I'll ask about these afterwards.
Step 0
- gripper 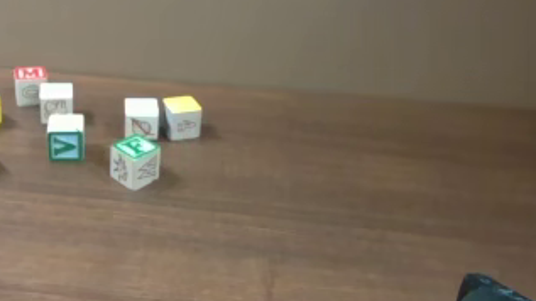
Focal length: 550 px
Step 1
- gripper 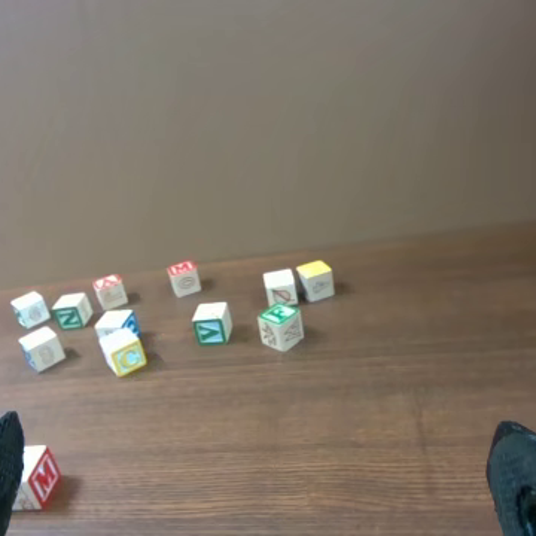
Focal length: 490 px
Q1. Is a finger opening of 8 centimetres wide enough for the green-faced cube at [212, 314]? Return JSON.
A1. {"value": true}

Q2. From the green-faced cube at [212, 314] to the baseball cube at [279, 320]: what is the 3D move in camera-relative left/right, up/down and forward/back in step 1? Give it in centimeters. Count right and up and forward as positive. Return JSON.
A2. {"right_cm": 6.2, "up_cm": -0.2, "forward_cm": -3.5}

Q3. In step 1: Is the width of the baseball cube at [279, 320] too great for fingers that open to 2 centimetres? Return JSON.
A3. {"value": true}

